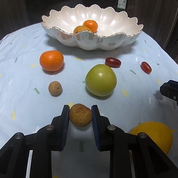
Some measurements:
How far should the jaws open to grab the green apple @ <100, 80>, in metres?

0.045 m

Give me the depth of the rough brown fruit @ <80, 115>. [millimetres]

100 mm

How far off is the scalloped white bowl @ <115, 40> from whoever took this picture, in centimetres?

18.0 cm

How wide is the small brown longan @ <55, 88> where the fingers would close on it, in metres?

0.022 m

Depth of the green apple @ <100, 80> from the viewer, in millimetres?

140 mm

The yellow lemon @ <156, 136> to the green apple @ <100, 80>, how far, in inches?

4.0 in

